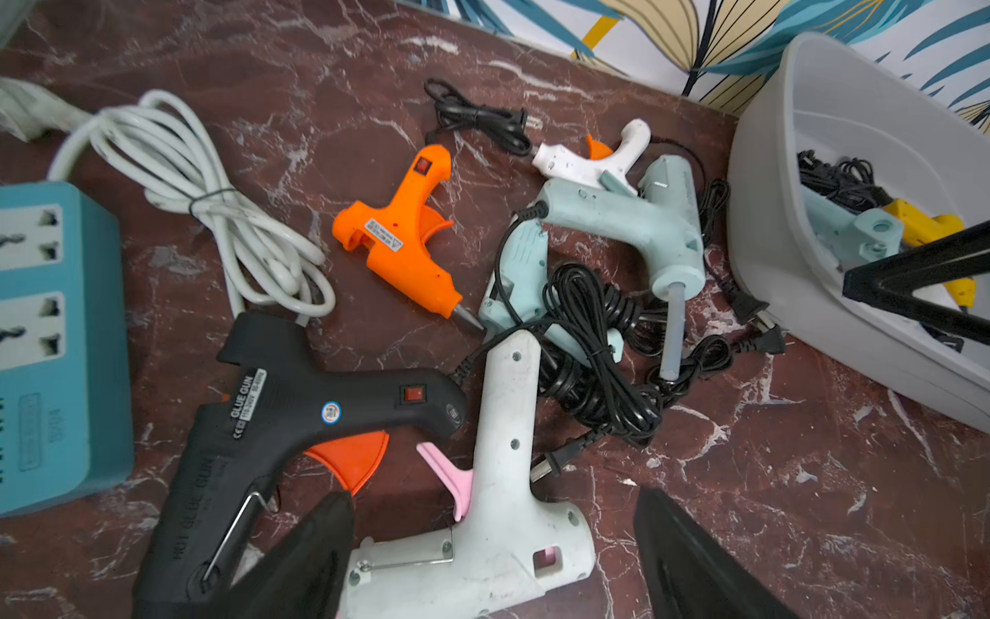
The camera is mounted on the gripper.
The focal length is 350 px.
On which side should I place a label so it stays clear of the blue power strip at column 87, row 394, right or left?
Right.
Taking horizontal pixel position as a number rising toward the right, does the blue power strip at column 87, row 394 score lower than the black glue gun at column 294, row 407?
Yes.
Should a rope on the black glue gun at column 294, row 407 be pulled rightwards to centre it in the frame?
Yes.
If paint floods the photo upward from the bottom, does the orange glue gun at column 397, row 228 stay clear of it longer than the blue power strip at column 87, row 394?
Yes.
